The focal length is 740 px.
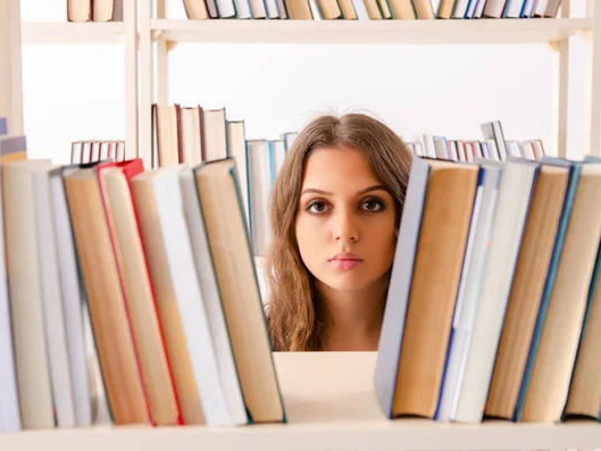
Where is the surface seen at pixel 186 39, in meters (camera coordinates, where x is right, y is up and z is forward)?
(-0.32, 0.52, 2.05)

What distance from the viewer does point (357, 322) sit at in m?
1.49

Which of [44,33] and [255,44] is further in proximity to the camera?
[255,44]

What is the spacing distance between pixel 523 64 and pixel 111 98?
1.90 metres

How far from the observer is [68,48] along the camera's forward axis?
11.2ft

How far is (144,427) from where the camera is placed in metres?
0.60

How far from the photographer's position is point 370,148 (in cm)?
142

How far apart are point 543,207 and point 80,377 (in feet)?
1.28

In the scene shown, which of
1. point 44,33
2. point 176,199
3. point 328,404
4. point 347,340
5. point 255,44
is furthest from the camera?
point 255,44

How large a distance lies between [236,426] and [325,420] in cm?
7

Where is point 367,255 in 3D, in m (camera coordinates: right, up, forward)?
(0.12, -0.05, 1.32)

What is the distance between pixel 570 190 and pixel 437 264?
12 centimetres

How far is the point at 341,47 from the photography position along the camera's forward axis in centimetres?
342

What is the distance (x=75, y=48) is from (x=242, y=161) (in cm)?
171

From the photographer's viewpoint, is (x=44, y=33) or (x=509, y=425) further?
(x=44, y=33)

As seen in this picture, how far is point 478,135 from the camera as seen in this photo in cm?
341

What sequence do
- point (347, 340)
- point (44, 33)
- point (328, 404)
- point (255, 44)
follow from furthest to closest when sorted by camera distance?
point (255, 44), point (44, 33), point (347, 340), point (328, 404)

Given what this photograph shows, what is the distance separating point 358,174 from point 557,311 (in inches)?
32.6

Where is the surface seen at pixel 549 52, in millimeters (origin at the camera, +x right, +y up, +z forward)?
(1136, 788, 3364)

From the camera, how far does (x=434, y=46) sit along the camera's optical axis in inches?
135

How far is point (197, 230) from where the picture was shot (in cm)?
58

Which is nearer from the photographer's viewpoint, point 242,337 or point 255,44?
point 242,337

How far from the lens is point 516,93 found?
3391 mm
